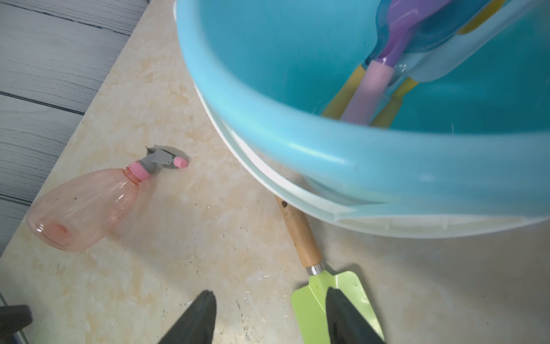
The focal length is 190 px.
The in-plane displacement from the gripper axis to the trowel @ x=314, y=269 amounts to 4.1 cm to the right and 6.9 cm down.
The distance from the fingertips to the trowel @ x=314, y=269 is 10.8 cm.
